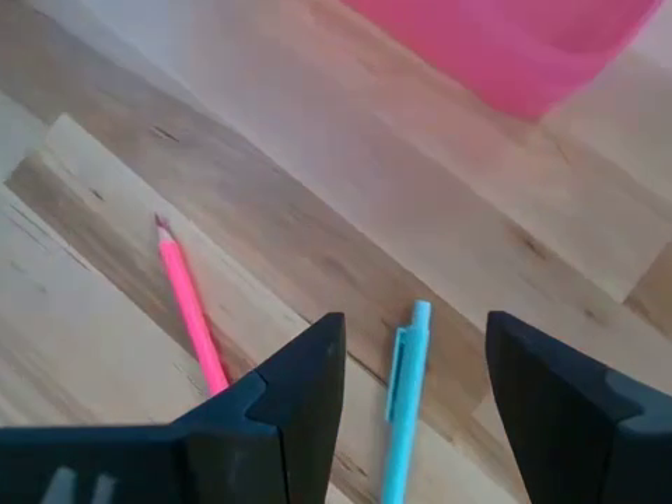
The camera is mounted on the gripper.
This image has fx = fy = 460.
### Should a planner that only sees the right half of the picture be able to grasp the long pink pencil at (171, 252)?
no

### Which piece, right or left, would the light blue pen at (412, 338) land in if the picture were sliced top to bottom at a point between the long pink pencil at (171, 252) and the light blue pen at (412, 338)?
right

